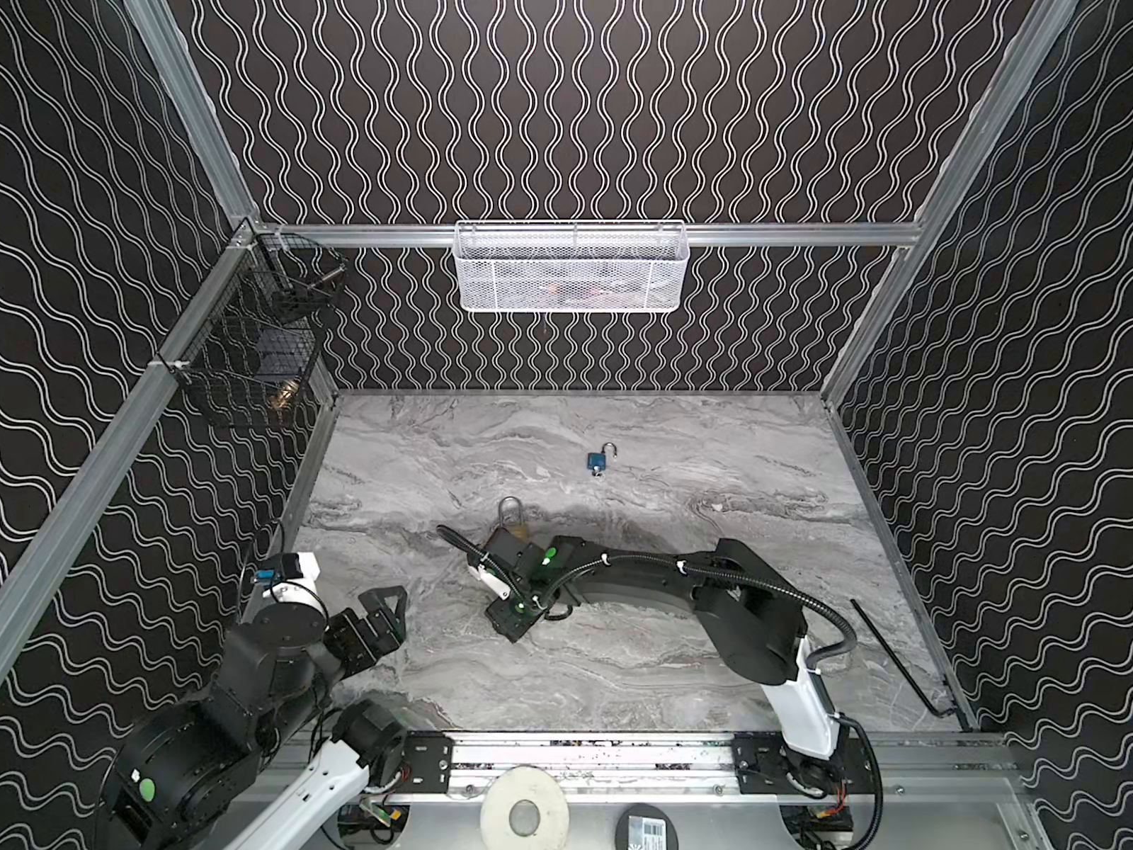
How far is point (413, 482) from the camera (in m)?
1.071
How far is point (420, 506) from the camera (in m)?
1.046
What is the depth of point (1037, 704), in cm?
71.9
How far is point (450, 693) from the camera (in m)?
0.827
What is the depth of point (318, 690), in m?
0.492
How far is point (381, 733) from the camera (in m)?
0.663
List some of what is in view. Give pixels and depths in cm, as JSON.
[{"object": "small blue padlock", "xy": [595, 460], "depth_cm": 109.0}, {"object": "black wire mesh basket", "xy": [249, 359], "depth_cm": 95.6}, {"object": "white wire mesh basket", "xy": [532, 270], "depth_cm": 61.6}]
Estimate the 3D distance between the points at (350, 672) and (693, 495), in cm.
72.1
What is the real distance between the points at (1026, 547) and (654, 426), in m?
0.641
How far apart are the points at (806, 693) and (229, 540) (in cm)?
89.9
